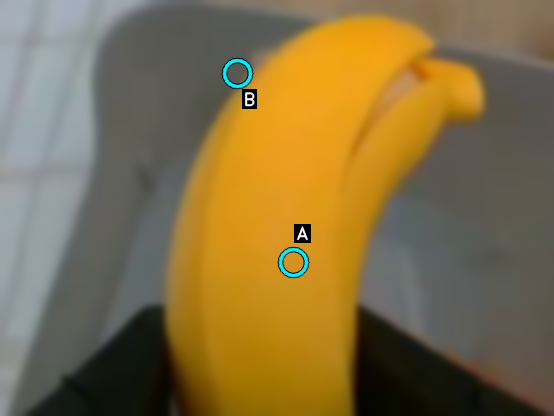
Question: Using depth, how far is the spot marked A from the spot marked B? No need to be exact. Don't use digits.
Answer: eleven centimetres

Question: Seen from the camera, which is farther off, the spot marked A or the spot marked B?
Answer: the spot marked B

